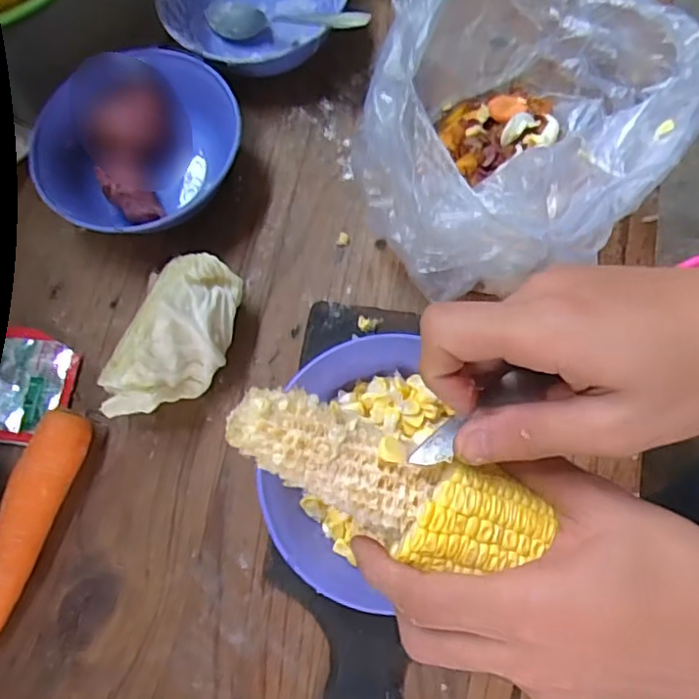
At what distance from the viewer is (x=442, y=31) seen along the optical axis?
1.478 feet

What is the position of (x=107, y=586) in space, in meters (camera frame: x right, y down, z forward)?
(-0.153, 0.149, 0.385)

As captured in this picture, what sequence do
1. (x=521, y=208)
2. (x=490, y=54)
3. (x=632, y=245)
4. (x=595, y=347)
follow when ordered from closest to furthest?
1. (x=595, y=347)
2. (x=521, y=208)
3. (x=632, y=245)
4. (x=490, y=54)

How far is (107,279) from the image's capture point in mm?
462

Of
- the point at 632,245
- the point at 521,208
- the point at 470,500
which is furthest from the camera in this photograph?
the point at 632,245

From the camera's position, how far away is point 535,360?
8.30 inches

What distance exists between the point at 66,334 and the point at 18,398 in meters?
0.06

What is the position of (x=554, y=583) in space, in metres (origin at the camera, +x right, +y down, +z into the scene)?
(0.071, 0.081, 0.212)

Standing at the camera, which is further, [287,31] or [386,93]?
[287,31]

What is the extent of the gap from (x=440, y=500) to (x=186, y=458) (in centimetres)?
22.0

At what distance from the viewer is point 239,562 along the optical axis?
0.38 m

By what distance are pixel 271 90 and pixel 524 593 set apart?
43.7 cm

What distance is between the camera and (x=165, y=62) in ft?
1.53

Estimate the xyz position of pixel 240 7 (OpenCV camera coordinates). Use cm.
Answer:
(-9.4, -29.5, 52.8)

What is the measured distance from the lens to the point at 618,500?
9.16 inches

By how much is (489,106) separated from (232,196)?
0.20 m

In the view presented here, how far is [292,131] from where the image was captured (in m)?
0.49

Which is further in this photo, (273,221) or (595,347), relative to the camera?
(273,221)

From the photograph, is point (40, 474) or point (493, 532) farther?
point (40, 474)

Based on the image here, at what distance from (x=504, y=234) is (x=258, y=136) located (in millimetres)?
262

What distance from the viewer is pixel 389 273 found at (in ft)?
1.43

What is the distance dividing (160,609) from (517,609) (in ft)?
0.83

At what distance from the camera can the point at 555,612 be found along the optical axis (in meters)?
0.21
